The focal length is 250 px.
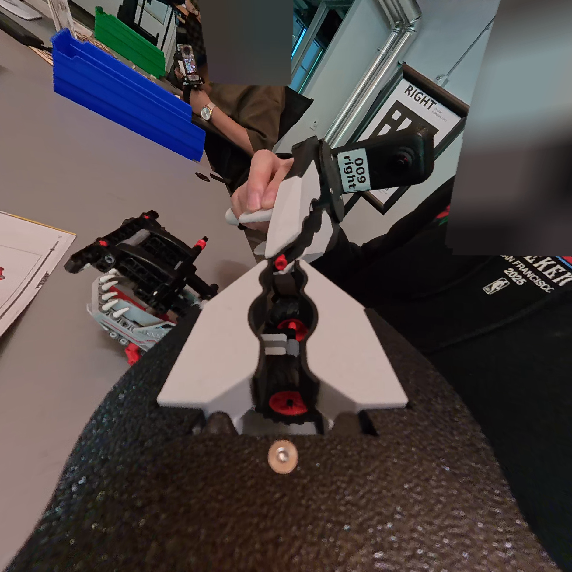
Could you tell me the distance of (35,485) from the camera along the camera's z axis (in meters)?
0.130

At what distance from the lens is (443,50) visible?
2714 mm

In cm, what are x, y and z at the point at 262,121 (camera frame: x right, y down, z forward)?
(-9.6, -64.9, 97.7)

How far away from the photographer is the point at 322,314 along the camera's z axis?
3.70 inches

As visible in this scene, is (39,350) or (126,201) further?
(126,201)

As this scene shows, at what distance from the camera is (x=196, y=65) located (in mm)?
942

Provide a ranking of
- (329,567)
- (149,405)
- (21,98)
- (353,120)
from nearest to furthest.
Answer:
(329,567) → (149,405) → (21,98) → (353,120)

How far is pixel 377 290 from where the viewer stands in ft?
1.002

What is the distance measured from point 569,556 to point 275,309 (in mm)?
240

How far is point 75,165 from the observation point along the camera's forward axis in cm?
34.4

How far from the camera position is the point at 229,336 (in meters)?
0.084

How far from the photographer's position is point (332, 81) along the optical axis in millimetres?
3447

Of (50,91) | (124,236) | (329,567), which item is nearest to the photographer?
(329,567)

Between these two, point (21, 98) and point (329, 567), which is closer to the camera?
point (329, 567)

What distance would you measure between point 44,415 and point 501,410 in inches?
12.14

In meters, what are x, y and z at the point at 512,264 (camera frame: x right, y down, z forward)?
(0.198, -0.018, 0.216)

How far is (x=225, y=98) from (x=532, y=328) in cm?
119.0

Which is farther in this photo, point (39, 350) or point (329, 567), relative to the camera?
point (39, 350)

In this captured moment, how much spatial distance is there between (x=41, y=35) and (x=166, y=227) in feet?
3.008

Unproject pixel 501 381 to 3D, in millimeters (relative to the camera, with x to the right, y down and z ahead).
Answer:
(161, 72, 184)

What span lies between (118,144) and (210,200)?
0.606ft

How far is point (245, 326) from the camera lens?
87 mm

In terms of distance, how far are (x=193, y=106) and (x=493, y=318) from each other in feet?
3.880
